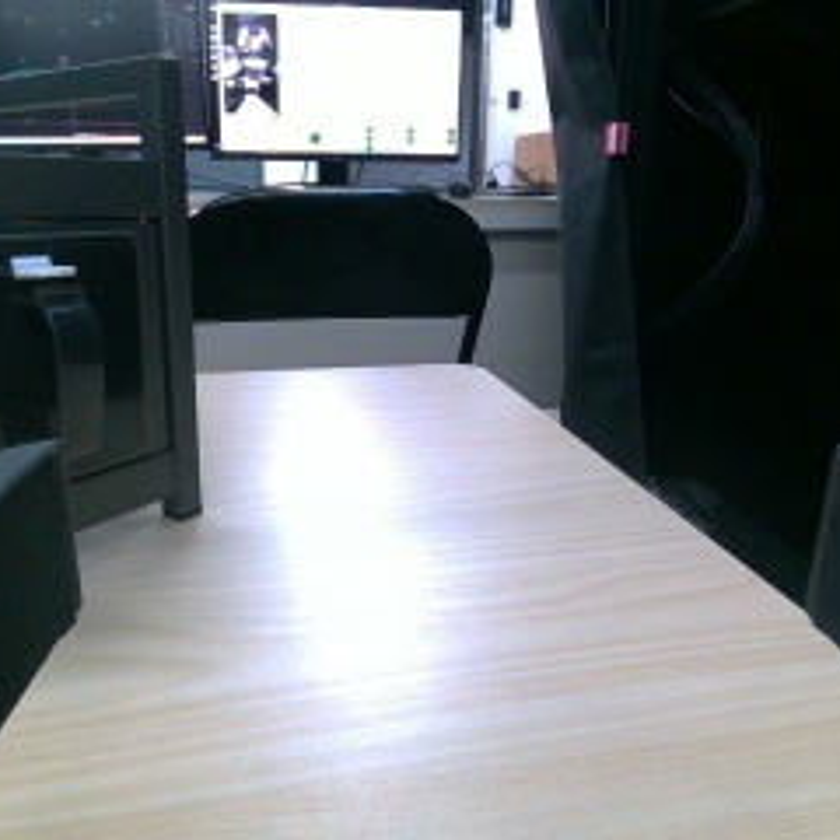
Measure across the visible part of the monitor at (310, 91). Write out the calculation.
Actual span: about 60.6 cm
Endpoints: (211, 91), (463, 91)
Span in the image = 463 - 211 = 252 px
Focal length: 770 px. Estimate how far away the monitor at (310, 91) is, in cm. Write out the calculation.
Distance = focal length * actual span / span in the image = 770 * 60.6 / 252 = 185.2 cm
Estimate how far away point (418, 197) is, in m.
0.987
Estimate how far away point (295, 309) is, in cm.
102.5
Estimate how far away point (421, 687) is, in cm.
23.7
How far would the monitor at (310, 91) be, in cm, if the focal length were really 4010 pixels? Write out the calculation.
Distance = focal length * actual span / span in the image = 4010 * 60.6 / 252 = 964.3 cm
